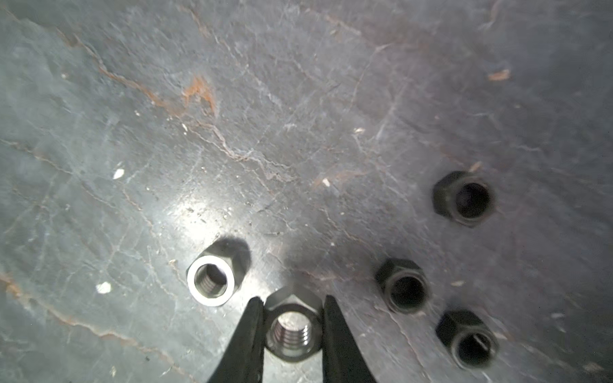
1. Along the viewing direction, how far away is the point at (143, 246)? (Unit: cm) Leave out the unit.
11.7
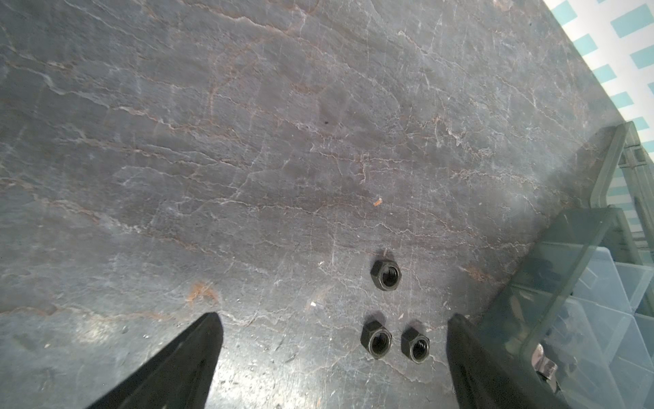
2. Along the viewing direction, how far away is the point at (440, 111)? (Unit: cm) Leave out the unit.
22.0
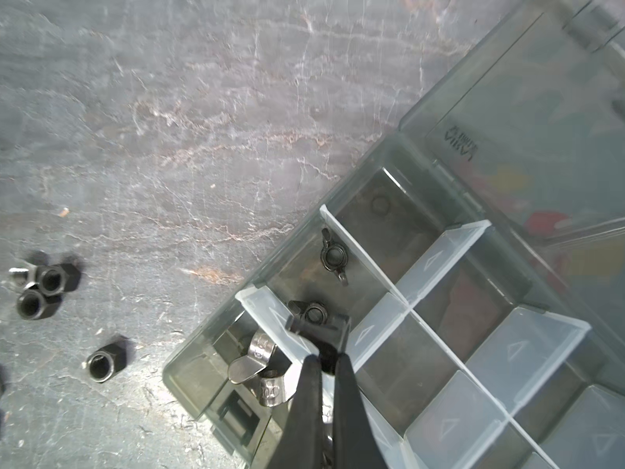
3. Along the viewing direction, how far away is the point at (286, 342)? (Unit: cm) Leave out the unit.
14.9
